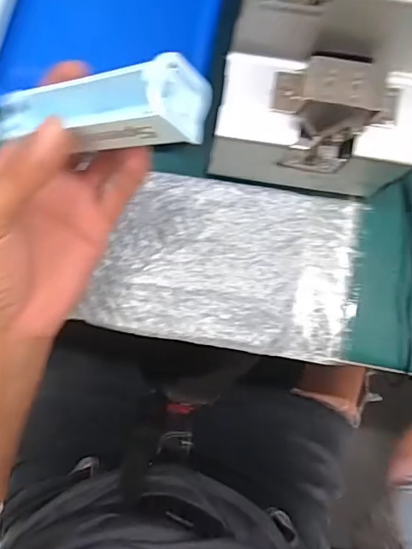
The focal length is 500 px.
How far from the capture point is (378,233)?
406 millimetres

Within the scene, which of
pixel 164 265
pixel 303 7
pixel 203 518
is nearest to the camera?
pixel 303 7

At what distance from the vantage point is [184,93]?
0.718 ft

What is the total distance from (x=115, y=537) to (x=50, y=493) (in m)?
0.136

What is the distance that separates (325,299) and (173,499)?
0.238m

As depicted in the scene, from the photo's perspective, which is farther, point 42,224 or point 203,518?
point 203,518

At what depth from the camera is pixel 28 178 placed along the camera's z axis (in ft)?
0.744

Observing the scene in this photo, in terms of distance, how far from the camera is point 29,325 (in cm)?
26.9

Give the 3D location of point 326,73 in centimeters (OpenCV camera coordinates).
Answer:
(6.5, -11.3, 29.1)

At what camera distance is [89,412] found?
549 millimetres

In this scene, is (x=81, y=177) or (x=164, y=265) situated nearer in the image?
(x=81, y=177)

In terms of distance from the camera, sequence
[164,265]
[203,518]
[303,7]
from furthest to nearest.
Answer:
[203,518], [164,265], [303,7]

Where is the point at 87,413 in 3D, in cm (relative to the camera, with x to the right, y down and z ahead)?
(-13.6, 15.7, 54.8)

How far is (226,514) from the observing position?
474mm

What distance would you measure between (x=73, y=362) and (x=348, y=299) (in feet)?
1.064

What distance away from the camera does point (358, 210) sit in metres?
0.387

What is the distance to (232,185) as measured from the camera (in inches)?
15.07

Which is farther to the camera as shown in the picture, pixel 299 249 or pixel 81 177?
pixel 299 249

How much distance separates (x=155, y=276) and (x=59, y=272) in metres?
0.104

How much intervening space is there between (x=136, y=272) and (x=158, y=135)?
0.537 feet

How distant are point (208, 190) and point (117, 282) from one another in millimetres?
98

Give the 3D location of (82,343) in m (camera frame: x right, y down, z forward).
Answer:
(-0.146, 0.081, 0.566)

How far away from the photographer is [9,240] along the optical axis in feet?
0.799
